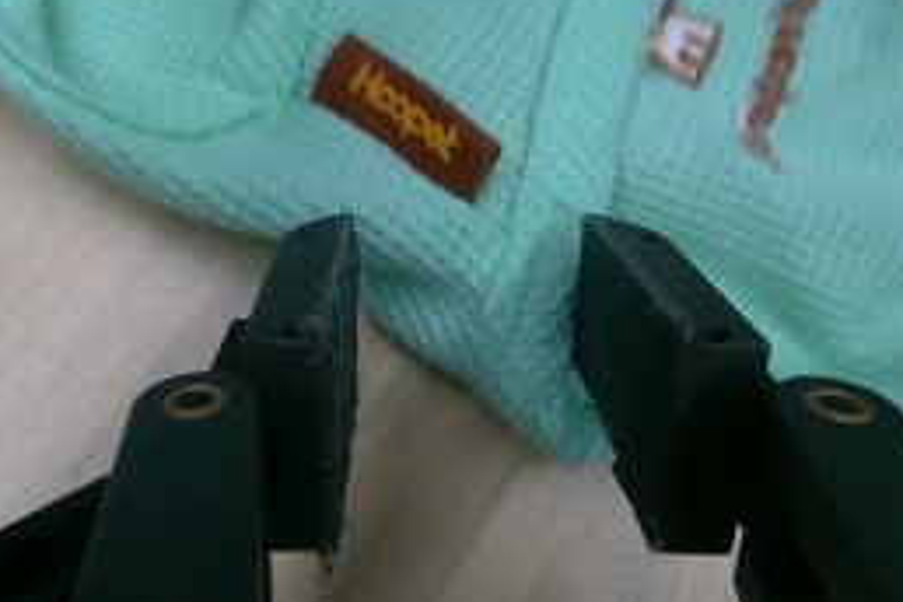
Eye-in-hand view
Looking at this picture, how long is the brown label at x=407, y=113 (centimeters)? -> 2.6 centimeters
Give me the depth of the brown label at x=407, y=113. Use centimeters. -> 10.0 centimeters
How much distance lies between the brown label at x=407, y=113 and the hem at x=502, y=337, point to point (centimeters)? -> 3.1 centimeters
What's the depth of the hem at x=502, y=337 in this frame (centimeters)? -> 9.4 centimeters
